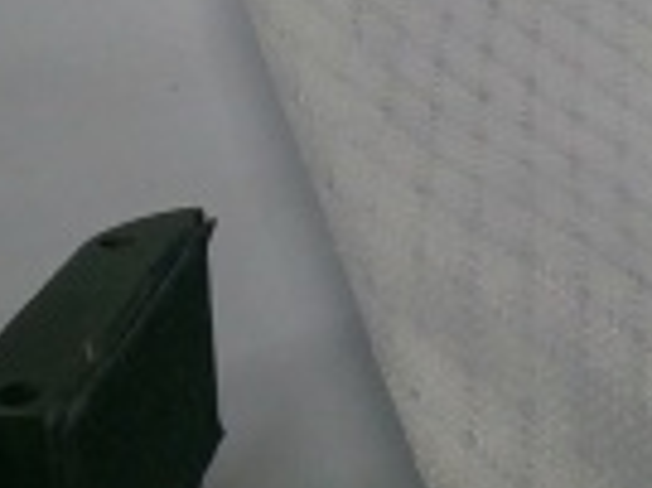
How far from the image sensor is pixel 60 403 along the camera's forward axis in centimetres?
6.7

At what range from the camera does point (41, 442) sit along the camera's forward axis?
66 millimetres

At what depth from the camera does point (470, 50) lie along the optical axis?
0.444 ft

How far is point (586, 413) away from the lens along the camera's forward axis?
11.1cm

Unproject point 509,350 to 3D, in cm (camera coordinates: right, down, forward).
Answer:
(2.1, 1.2, 11.6)

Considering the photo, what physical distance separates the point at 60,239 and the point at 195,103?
0.95 inches

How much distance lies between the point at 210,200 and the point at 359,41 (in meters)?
0.029

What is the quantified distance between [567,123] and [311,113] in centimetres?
3.2

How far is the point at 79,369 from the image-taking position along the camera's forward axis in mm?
71

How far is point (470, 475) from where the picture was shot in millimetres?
110

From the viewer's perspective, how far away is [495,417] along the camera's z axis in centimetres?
11.3

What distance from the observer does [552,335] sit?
0.116 m

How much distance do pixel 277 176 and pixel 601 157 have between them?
40 millimetres

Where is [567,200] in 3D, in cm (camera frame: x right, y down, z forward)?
(2.9, -0.5, 12.3)

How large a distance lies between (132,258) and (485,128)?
0.059 metres

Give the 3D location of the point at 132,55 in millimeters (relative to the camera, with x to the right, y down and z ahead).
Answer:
(-25, -25, 141)

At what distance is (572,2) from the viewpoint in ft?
0.451
